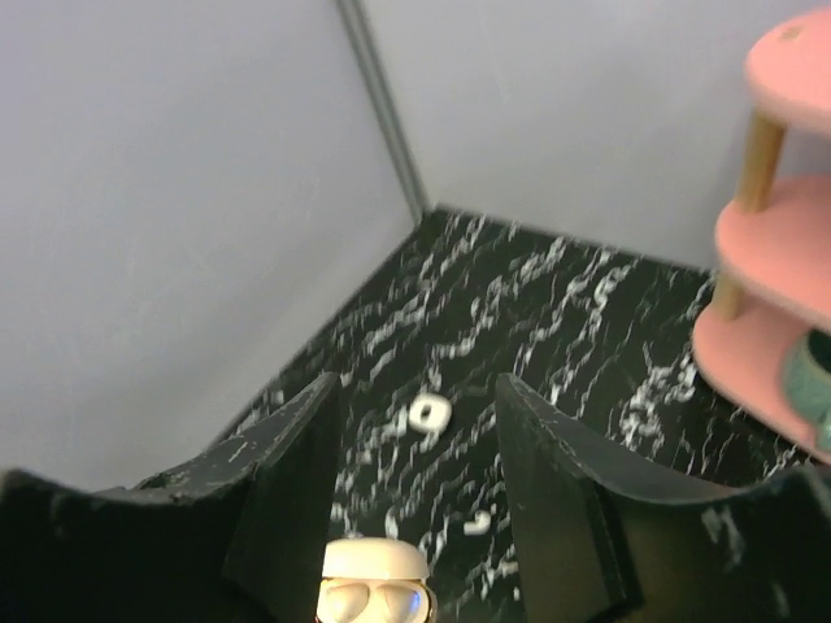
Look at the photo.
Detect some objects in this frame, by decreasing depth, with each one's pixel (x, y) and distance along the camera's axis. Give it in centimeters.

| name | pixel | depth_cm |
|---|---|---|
| small white square object | [430, 413] | 67.2 |
| small white plastic piece | [481, 523] | 56.9 |
| pink tiered shelf | [773, 240] | 47.2 |
| white and yellow figurine | [365, 580] | 21.5 |

